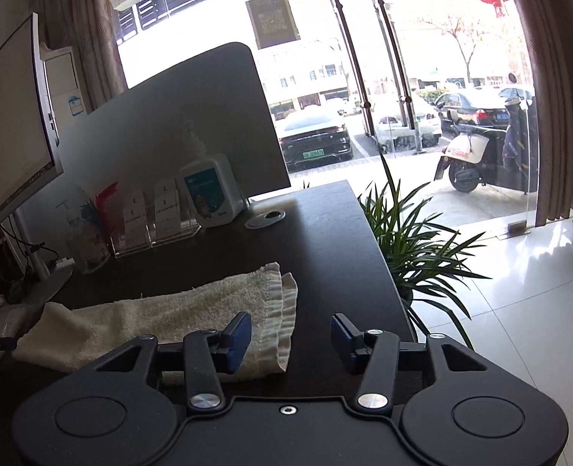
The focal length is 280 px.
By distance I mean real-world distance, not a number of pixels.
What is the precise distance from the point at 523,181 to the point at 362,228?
2.07m

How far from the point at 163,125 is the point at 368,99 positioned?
96.7 centimetres

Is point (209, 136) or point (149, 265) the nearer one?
point (149, 265)

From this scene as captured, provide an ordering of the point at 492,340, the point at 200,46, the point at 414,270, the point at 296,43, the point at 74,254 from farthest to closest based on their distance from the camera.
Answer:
the point at 200,46
the point at 296,43
the point at 492,340
the point at 414,270
the point at 74,254

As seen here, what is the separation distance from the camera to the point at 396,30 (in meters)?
0.99

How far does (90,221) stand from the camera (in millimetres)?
501

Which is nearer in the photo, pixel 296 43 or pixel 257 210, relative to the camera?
pixel 257 210

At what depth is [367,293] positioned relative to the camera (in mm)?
229

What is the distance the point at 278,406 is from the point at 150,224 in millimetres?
541

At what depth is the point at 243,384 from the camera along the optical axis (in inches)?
6.87

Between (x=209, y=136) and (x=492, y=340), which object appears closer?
(x=209, y=136)

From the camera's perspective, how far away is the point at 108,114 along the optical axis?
1.501 ft

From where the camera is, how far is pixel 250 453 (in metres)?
0.04

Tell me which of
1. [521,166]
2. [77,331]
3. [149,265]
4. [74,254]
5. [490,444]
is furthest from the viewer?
[521,166]

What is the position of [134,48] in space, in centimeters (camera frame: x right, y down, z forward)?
(-170.3, -210.7, 237.9)

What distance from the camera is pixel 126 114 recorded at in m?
0.46

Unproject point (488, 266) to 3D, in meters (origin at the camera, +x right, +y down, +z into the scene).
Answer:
(1.041, 0.159, 1.197)

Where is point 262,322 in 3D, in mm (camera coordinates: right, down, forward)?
(-19, 72, 221)

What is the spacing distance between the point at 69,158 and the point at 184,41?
8.471 feet

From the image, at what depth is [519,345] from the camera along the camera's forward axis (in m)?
0.75

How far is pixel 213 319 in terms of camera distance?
9.55 inches

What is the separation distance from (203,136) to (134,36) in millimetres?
3263

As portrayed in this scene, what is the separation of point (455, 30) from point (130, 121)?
2127 millimetres
